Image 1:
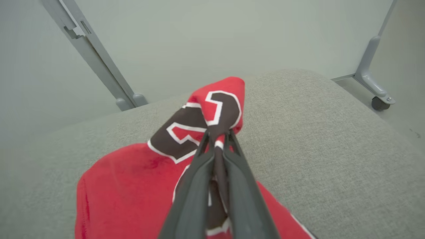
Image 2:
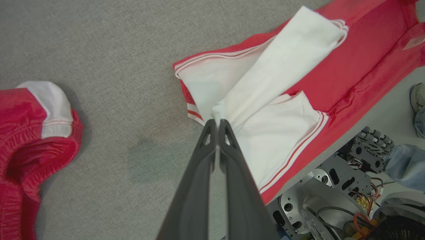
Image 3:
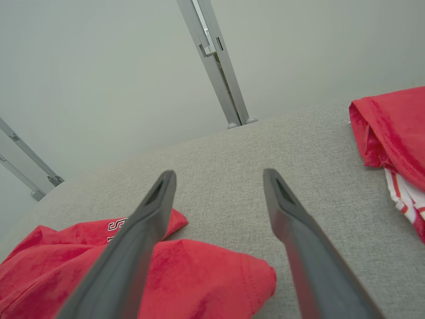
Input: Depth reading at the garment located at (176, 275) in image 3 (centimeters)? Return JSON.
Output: {"estimate_cm": 18.0}
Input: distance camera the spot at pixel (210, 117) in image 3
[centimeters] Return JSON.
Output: {"estimate_cm": 76.6}
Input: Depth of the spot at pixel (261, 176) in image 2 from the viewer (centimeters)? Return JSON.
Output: {"estimate_cm": 22.2}
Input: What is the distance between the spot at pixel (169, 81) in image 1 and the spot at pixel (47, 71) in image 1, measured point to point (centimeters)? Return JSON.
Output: {"estimate_cm": 39.0}
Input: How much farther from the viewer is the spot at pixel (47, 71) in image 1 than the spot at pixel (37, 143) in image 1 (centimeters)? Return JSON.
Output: {"estimate_cm": 18.8}
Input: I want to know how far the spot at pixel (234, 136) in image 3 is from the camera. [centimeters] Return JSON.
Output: {"estimate_cm": 41.6}
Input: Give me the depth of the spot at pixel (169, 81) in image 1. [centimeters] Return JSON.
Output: {"estimate_cm": 61.4}
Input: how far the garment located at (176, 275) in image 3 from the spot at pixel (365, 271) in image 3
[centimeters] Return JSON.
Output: {"estimate_cm": 14.9}
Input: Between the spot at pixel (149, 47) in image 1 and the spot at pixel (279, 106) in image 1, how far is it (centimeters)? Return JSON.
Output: {"estimate_cm": 45.0}
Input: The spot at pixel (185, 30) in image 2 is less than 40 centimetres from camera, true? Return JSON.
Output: {"estimate": true}
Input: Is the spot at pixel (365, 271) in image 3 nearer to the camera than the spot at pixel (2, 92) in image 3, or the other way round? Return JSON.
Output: {"estimate": "spot at pixel (365, 271) in image 3"}
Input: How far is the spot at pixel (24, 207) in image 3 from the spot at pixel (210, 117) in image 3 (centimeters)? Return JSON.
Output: {"estimate_cm": 97.8}
